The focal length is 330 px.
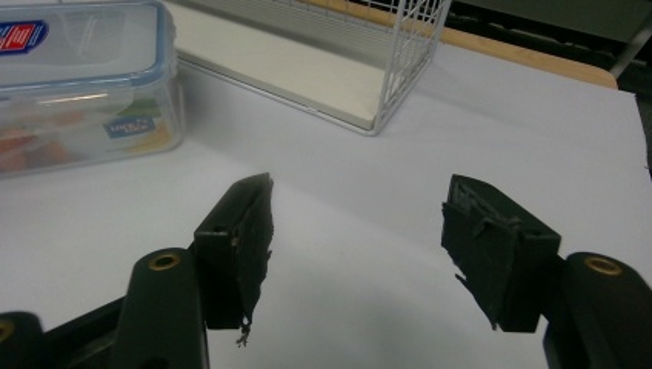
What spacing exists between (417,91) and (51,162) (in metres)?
0.305

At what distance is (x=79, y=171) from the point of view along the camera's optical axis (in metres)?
0.239

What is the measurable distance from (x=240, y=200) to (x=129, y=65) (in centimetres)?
19.3

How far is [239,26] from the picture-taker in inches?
14.28

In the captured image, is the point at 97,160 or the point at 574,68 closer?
the point at 97,160

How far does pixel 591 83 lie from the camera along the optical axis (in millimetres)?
387

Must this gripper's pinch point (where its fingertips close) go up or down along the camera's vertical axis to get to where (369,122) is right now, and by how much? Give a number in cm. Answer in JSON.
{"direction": "up", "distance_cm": 5.9}

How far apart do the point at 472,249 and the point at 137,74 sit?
0.740 feet

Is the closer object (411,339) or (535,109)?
(411,339)

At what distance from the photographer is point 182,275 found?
0.065 m

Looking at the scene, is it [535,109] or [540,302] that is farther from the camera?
[535,109]

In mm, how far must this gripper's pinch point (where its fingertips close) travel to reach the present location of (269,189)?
30

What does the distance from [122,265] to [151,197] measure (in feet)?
0.164

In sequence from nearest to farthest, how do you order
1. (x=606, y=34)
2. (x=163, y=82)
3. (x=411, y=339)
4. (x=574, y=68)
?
(x=411, y=339) → (x=163, y=82) → (x=574, y=68) → (x=606, y=34)

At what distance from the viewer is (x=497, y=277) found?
0.076 meters

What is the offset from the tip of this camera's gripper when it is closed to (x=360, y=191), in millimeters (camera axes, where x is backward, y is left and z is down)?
(-125, -17, -4)

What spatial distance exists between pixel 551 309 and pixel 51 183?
0.287 m

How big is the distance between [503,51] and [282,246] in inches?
15.48

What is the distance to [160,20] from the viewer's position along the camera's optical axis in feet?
0.813

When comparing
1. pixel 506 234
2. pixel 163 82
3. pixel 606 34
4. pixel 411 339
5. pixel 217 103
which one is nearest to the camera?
pixel 506 234

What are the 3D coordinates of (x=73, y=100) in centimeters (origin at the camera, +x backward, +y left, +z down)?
(-21.0, 16.0, -5.4)

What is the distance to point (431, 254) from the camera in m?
0.207

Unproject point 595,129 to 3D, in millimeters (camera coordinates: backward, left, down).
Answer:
(-300, -246, -50)

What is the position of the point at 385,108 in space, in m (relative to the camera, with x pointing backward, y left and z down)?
(-0.276, -0.050, -0.064)

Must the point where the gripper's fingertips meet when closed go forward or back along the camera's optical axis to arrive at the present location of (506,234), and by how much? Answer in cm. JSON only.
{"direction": "back", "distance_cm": 3.9}

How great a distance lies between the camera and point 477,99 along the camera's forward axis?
32.0cm

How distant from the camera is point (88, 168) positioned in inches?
9.46
